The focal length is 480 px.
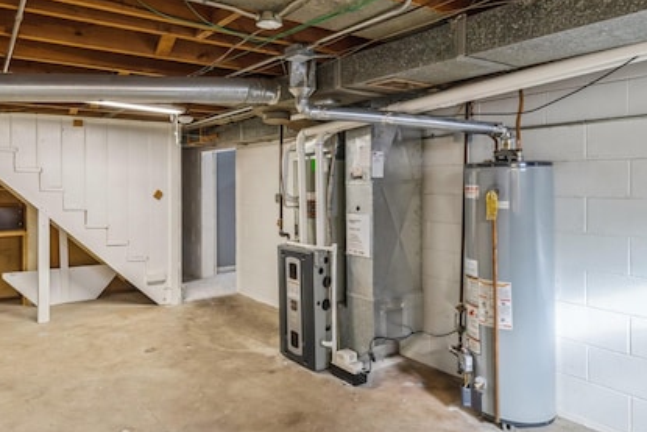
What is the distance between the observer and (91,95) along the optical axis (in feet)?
7.39

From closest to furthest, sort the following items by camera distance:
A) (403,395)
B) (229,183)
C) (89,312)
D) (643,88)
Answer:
1. (643,88)
2. (403,395)
3. (89,312)
4. (229,183)

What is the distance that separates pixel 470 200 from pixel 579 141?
2.11 feet

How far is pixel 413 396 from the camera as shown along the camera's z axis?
3.19 metres

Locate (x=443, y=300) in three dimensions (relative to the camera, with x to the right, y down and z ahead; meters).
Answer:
(0.84, 0.60, 3.62)

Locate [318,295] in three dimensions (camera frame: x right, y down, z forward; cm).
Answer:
(-5, 57, 349)

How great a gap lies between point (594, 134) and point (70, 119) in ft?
14.7

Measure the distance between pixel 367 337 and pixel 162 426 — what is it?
4.84ft

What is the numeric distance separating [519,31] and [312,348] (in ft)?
7.90

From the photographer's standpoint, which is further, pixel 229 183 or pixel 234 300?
pixel 229 183

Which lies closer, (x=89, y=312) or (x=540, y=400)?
(x=540, y=400)

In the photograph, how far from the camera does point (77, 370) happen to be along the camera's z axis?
3.36m

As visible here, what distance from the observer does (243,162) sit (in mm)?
5770

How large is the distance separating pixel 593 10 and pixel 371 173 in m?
1.61

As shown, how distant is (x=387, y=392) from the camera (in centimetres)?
324

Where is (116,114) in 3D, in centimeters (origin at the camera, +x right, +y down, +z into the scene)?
(-217, -106, 470)

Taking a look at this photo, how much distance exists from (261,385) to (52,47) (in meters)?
2.57

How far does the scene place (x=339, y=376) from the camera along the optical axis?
3416 mm

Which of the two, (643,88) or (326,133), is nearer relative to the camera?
(643,88)

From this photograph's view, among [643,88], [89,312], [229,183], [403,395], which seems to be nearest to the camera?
[643,88]

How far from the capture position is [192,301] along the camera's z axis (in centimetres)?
543

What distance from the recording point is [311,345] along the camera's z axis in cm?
352

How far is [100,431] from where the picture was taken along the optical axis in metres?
2.57
